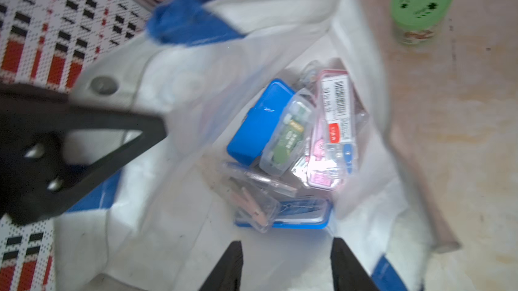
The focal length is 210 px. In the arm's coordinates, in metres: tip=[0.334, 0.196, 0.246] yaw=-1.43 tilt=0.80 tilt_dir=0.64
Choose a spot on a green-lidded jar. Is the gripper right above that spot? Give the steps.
Green-lidded jar: pixel (421, 1)
Going straight down, the gripper lands at: (353, 210)
Offset right in the picture ≈ 0.106 m
Offset up in the picture ≈ 0.246 m
Picture right, in the arm's axes = (cos(yaw), sin(yaw)) = (cos(-1.43), sin(-1.43)) = (0.140, -0.990)
Picture up, in the arm's axes = (-sin(yaw), cos(yaw)) = (0.990, 0.140)
Move = offset right × picture right + offset up × picture up = 0.106 × (0.140, -0.990) + 0.246 × (0.990, 0.140) = (0.258, -0.070) m
New position = tip + move = (0.334, 0.196) + (0.258, -0.070) = (0.592, 0.126) m
Distance to move = √(0.258² + (-0.070)²) = 0.267 m
Lined up (within 0.02 m)? 0.267 ≥ 0.02, so no
